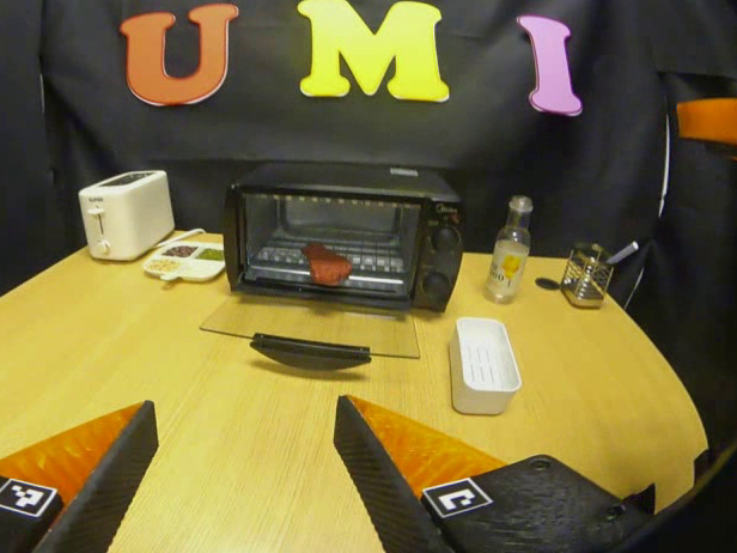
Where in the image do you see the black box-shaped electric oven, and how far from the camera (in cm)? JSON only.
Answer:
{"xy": [342, 231], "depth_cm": 73.4}

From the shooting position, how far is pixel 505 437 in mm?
366

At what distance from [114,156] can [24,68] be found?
1.309ft

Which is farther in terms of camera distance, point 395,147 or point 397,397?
point 395,147

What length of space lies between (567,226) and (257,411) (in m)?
0.91

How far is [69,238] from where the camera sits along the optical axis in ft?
2.71

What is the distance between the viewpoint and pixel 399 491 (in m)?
0.09

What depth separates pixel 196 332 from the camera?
1.555 feet

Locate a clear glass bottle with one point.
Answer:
[507,250]

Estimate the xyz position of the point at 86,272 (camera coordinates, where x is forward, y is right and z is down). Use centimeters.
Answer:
(56.3, -51.0, 0.0)

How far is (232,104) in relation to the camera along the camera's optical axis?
75.3 centimetres

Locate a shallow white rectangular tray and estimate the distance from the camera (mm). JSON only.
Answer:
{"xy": [486, 366], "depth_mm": 453}

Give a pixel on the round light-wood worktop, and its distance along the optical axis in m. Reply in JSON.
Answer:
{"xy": [160, 369], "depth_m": 0.395}

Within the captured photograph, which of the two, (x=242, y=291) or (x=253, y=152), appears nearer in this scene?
(x=242, y=291)

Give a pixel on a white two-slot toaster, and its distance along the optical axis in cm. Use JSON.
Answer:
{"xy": [125, 212], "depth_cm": 58.0}

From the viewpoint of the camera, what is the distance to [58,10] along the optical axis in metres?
0.50

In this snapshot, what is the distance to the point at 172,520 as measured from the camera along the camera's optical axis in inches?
8.95

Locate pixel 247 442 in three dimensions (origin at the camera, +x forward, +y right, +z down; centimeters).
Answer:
(33.0, -10.6, 18.7)

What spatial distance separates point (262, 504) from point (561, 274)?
2.440 ft

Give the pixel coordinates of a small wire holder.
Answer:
(585, 275)

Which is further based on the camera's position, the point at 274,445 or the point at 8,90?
the point at 8,90

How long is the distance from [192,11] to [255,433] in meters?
0.99

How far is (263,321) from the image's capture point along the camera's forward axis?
52.3cm
